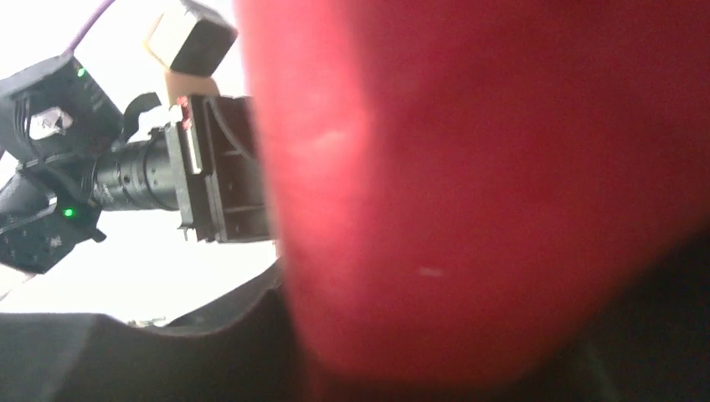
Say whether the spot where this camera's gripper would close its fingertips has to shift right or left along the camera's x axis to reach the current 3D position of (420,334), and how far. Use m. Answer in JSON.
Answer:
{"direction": "right", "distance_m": 0.020}

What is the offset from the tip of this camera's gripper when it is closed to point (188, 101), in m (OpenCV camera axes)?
(-0.096, -0.082, 0.075)

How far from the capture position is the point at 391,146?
0.062 meters

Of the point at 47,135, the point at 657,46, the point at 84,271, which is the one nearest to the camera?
the point at 657,46

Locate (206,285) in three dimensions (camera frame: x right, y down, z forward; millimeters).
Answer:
(-332, 179, 804)

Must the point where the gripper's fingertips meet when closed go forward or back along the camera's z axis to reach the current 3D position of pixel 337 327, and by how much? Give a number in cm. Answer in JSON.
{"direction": "back", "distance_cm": 7.7}

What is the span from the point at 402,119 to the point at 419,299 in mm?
32

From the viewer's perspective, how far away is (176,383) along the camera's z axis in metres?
0.048

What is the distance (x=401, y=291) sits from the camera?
0.219ft

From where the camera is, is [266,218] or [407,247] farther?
[266,218]

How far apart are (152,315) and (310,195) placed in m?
0.889

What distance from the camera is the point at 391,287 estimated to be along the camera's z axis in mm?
67

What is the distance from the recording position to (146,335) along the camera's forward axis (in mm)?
41

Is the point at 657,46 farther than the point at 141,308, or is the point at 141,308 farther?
the point at 141,308

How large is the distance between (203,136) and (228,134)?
0.017m

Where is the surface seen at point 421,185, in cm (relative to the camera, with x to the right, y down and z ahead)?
(1.1, -0.3, 6.2)

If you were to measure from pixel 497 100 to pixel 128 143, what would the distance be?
29.0 cm

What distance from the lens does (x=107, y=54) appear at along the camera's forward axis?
0.546 meters

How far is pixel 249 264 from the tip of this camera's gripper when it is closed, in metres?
0.708

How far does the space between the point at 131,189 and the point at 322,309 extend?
25.0cm

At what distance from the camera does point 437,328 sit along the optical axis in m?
0.067

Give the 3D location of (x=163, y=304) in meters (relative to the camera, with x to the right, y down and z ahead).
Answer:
(-0.426, 0.221, 0.799)

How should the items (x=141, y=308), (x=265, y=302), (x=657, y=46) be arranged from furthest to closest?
(x=141, y=308), (x=265, y=302), (x=657, y=46)

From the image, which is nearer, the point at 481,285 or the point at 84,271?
the point at 481,285

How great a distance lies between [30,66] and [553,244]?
28.9 cm

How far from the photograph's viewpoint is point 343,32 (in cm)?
6.0

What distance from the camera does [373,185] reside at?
6.4 centimetres
